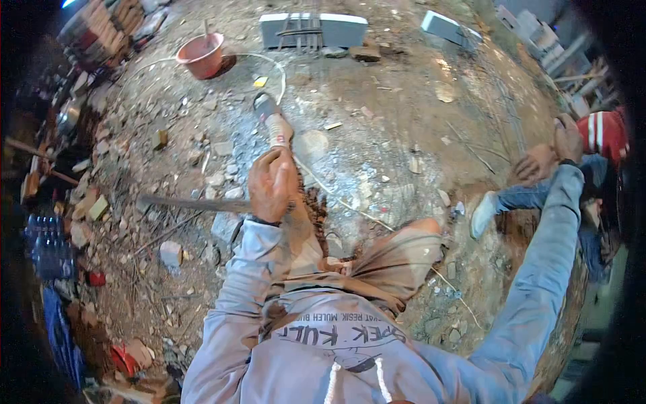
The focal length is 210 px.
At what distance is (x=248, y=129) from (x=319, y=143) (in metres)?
0.340

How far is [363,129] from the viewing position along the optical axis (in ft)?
3.040

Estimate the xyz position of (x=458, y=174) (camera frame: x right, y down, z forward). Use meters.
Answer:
(0.741, -0.118, 0.901)

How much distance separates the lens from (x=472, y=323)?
72.3cm

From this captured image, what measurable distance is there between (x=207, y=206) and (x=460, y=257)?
119.1cm

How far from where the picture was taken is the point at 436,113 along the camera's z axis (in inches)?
38.06

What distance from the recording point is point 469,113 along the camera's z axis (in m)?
0.981

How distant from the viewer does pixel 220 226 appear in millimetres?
735

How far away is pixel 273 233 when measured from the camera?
0.351 m

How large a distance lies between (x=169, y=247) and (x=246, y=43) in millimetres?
1241

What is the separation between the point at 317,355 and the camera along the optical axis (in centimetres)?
22.2

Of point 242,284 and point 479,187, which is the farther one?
point 479,187

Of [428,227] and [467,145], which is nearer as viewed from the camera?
[428,227]

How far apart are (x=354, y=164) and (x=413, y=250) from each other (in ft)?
1.570

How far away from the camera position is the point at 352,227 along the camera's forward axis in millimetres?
819

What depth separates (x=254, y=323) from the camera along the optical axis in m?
0.299

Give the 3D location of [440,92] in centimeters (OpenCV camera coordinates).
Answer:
(77.1, -65.7, 100.8)

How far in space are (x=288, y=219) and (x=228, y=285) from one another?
26.3 centimetres

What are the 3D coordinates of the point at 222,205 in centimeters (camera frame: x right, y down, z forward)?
(-38.6, 3.7, 78.5)

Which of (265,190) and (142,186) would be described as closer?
(265,190)

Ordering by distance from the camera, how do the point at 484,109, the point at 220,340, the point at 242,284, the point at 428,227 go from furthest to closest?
the point at 484,109, the point at 428,227, the point at 242,284, the point at 220,340

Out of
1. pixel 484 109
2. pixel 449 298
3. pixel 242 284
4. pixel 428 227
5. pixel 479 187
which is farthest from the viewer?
pixel 484 109

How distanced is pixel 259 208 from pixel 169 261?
28.84 inches
